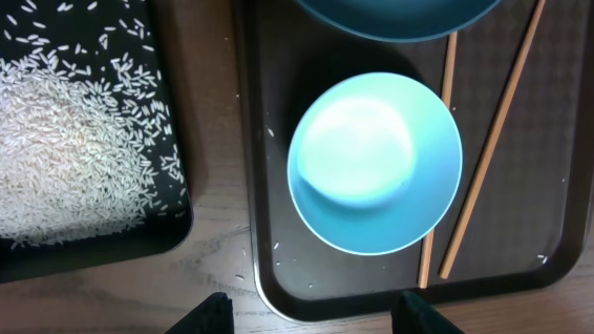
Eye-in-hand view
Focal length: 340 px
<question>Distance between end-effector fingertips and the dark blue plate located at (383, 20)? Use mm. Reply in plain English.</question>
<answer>209 mm away.</answer>
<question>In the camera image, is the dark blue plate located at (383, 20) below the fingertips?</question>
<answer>No.</answer>
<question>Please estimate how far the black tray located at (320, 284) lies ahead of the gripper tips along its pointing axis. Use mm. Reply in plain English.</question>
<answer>Estimated 149 mm.</answer>
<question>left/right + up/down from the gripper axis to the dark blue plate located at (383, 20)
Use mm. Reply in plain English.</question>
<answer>It's 51 mm to the right and 74 mm up.</answer>
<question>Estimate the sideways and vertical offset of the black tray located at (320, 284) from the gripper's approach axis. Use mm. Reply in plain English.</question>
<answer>To center the black tray located at (320, 284) on the tool axis, the gripper moves 9 mm to the right and 122 mm down.</answer>
